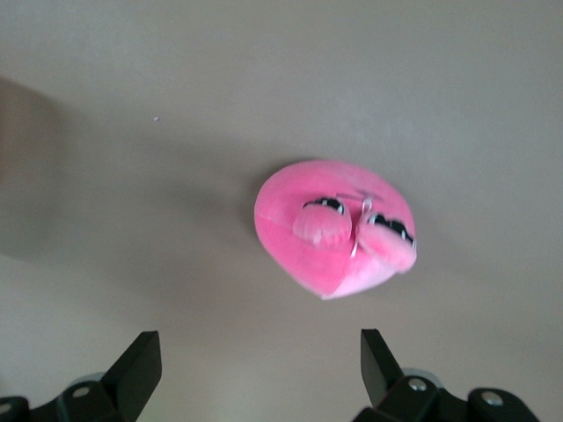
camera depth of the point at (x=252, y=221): 0.479 m
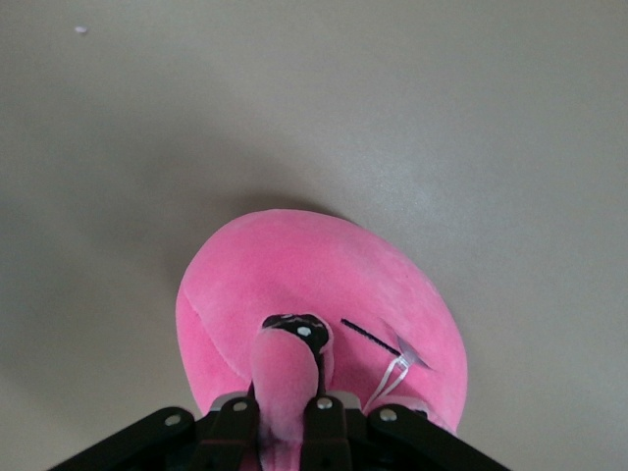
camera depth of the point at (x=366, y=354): 0.186 m
